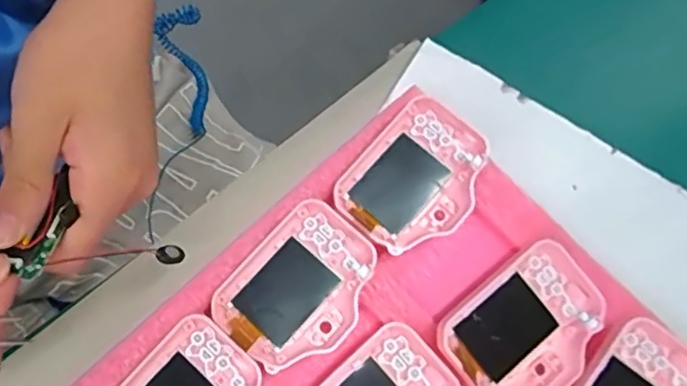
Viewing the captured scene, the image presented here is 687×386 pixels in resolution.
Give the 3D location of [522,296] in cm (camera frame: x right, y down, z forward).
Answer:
(8.9, 5.4, 33.8)

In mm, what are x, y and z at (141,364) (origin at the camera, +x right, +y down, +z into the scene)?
(-101, 86, 287)

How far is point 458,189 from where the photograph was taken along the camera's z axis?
34.6 cm

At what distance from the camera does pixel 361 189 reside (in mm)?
338

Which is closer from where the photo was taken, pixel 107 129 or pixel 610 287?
pixel 107 129

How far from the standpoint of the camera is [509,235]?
354mm

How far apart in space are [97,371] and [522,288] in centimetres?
22.4

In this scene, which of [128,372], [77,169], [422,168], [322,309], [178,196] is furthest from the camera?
[178,196]

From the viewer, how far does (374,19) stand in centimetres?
143.8

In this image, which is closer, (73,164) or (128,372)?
(73,164)

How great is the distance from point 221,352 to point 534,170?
9.22 inches

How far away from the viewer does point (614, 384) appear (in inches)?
13.20

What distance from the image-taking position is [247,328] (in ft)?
0.996

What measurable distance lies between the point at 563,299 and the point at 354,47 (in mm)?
1182

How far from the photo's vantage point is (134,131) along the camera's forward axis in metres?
0.265

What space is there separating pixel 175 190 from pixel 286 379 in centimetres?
21.9

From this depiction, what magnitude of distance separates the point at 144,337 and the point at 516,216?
211 mm

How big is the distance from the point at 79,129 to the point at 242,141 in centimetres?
27.0

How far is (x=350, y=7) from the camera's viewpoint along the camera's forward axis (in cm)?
146.5

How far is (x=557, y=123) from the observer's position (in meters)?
0.394

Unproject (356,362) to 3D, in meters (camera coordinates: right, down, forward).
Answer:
(0.005, 0.085, 0.309)

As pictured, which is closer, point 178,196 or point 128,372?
point 128,372

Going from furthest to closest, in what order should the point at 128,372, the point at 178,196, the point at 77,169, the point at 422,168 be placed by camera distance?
the point at 178,196 > the point at 422,168 > the point at 128,372 > the point at 77,169
